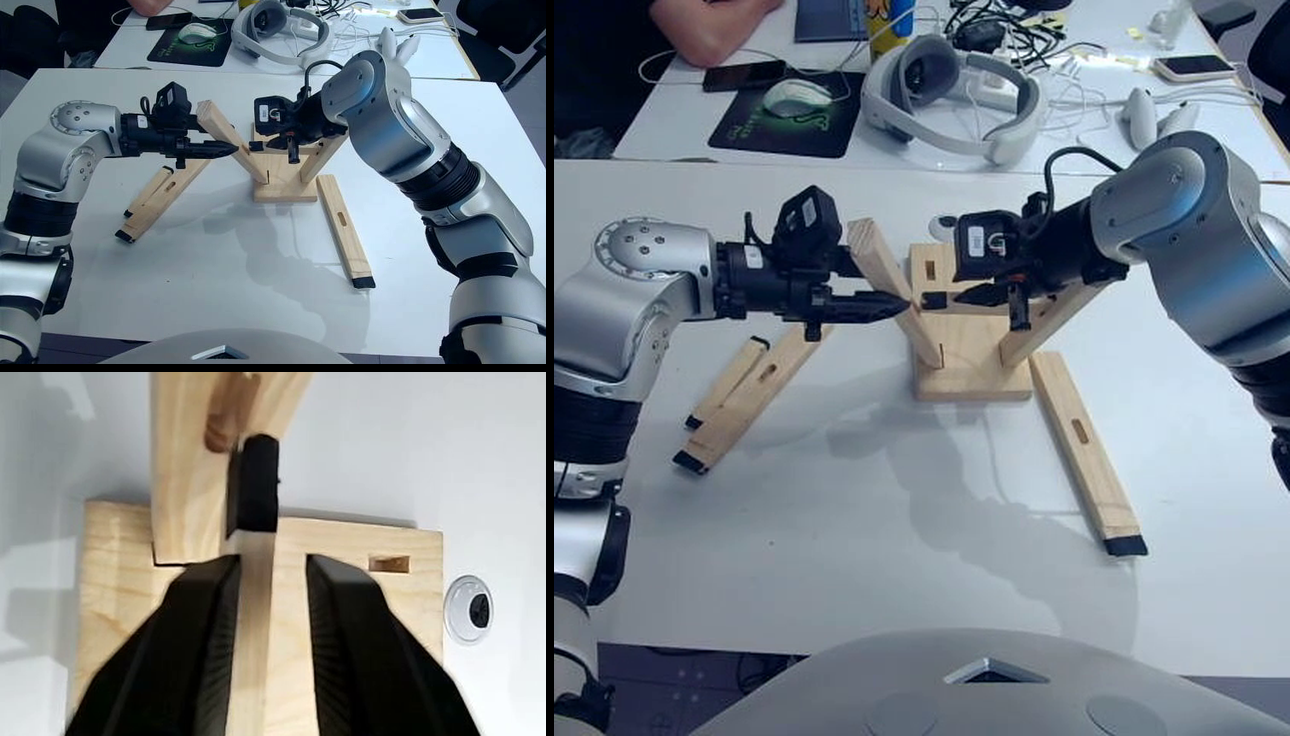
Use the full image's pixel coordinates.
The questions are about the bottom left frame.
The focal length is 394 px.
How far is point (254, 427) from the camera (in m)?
0.10
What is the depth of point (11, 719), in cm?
19.5
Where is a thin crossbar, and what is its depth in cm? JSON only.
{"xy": [251, 615], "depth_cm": 10.8}
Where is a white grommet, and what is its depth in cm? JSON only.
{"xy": [465, 610], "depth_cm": 32.9}
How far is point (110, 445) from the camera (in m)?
0.22
